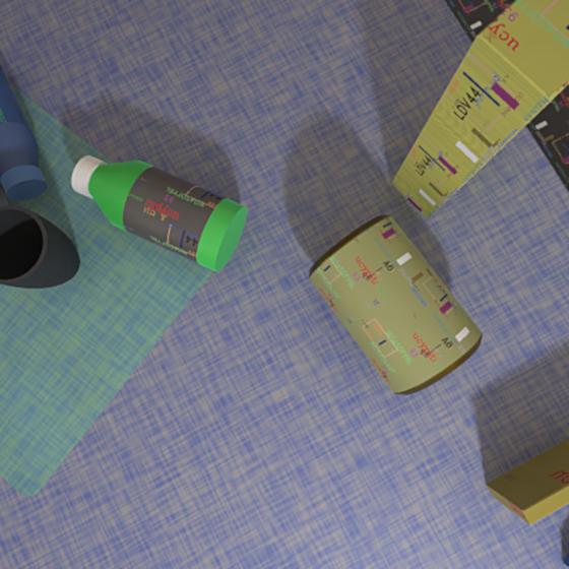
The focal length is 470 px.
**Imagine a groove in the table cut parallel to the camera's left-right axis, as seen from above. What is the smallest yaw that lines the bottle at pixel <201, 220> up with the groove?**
24 degrees

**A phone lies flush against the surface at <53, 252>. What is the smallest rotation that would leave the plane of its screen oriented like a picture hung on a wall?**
1 degree

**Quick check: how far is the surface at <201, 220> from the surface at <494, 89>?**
7.8 in

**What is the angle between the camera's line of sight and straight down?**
8 degrees

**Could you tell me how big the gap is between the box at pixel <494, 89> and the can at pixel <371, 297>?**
1.3 in

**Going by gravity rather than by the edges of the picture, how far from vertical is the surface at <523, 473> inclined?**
0 degrees

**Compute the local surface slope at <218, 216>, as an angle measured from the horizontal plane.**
16 degrees

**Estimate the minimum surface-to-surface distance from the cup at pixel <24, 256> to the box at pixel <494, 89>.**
9.9 in

